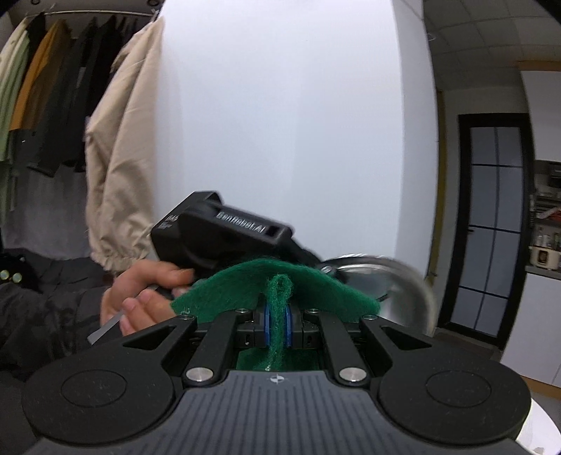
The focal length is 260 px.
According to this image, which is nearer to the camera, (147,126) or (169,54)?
(147,126)

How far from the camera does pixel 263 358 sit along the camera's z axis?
10.3 cm

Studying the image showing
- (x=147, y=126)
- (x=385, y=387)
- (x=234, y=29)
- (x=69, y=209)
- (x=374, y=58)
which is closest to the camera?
(x=385, y=387)

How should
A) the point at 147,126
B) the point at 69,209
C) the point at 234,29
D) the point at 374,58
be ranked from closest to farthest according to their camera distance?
the point at 147,126 → the point at 374,58 → the point at 234,29 → the point at 69,209

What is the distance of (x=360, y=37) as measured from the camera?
64.3 centimetres

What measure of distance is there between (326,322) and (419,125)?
782 millimetres

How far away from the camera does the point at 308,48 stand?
2.700ft

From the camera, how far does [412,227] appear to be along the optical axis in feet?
2.197

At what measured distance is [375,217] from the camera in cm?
67.7

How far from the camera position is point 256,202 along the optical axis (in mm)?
907

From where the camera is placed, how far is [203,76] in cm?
72.0

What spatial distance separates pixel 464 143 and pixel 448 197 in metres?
0.539

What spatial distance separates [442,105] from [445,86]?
0.208m

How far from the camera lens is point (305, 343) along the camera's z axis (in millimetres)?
88

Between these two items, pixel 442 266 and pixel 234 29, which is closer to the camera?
pixel 234 29

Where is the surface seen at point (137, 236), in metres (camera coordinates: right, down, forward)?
(-0.336, -0.006, 0.558)

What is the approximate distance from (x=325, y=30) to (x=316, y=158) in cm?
53.7

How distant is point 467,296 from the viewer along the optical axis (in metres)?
1.833

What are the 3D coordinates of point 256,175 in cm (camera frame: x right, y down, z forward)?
(-7.8, -21.9, 88.7)

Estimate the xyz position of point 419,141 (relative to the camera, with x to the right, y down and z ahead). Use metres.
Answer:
(0.411, -0.285, 0.648)

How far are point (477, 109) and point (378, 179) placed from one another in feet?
6.857

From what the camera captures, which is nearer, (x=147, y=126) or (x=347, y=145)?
(x=147, y=126)

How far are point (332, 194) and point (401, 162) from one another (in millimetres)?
254
